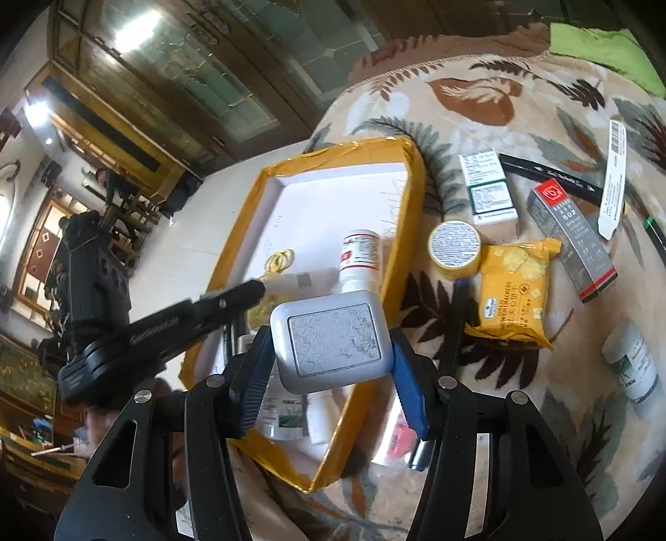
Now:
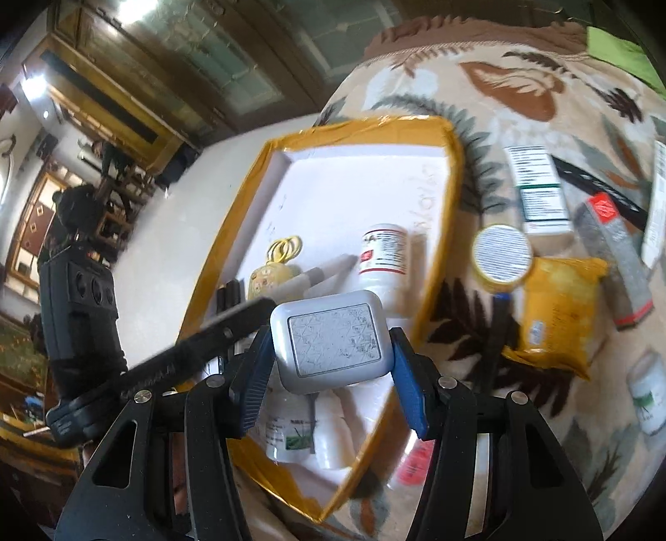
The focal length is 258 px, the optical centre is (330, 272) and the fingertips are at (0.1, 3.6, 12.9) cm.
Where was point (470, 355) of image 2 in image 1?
[437, 336]
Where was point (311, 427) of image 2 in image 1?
[302, 407]
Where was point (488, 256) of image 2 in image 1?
[442, 248]
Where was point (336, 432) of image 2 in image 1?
[326, 410]
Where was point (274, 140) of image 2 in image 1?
[268, 167]
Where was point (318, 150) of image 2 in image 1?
[305, 174]
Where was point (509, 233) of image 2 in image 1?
[460, 227]
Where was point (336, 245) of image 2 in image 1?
[323, 253]
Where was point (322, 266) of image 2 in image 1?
[310, 271]
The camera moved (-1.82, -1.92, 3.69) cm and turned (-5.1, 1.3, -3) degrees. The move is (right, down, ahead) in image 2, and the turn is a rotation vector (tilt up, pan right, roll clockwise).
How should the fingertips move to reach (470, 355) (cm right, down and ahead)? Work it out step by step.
Match in image 1: (437, 336)
Lens distortion: too large to triangulate
Depth by eye ~ 14.6 cm
Right of the camera ~ 9.2 cm
Down from the camera ~ 5.5 cm
From the fingertips = (right, down, depth) - fingertips = (9.2, 5.5, 14.6) - (0.1, 3.6, 12.9) = (9.1, 1.9, 1.7) cm
Would closing now pinch that exact spot? no
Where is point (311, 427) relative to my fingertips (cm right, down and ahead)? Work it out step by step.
Match in image 1: (302, 407)
Lens distortion: too large to triangulate
Depth by eye ~ 15.7 cm
Right of the camera ~ -1.4 cm
Down from the camera ~ 10.9 cm
From the fingertips = (right, down, depth) - fingertips = (-1.4, 10.9, 15.7) - (0.1, 3.6, 12.9) = (-1.5, 7.3, 2.8) cm
Would closing now pinch that exact spot? no
